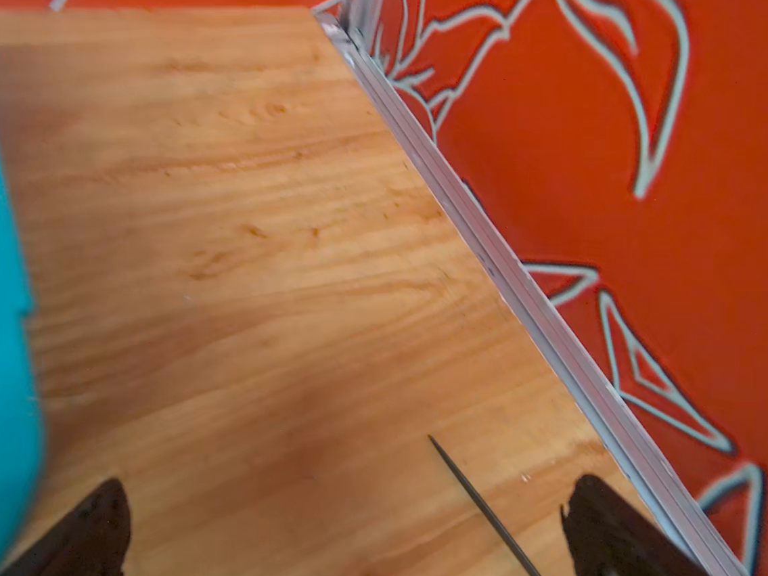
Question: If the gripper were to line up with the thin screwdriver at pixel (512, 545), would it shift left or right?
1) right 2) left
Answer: 1)

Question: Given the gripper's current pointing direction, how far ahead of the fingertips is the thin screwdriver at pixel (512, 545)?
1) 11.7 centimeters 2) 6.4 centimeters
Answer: 2)

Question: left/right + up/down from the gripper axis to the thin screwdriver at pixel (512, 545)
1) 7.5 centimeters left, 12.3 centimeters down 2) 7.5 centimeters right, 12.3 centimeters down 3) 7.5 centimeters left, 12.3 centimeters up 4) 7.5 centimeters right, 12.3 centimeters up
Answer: 2)

